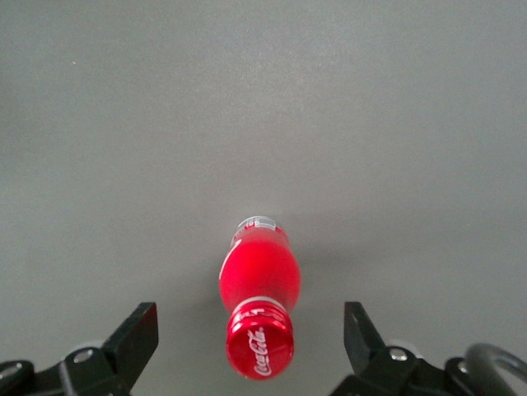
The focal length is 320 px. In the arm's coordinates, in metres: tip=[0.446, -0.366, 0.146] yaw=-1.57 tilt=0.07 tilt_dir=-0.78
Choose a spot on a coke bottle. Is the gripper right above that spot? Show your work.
Coke bottle: pixel (258, 276)
Going straight down, the gripper lands at: (247, 307)
Gap right in the picture ≈ 0.006 m
Gap up in the picture ≈ 0.013 m
Picture right, in the arm's axes = (cos(yaw), sin(yaw)) = (cos(-1.57), sin(-1.57)) = (0.001, -1.000)
Picture up, in the arm's axes = (-sin(yaw), cos(yaw)) = (1.000, 0.001)
Move = gap right * picture right + gap up * picture up = 0.006 * (0.001, -1.000) + 0.013 * (1.000, 0.001) = (0.013, -0.006) m
Target = tip + move = (0.446, -0.366) + (0.013, -0.006) = (0.459, -0.372) m
Distance to move = sqrt(0.013^2 + (-0.006)^2) = 0.014 m
Lined up (within 0.02 m)? 0.014 < 0.02, so yes
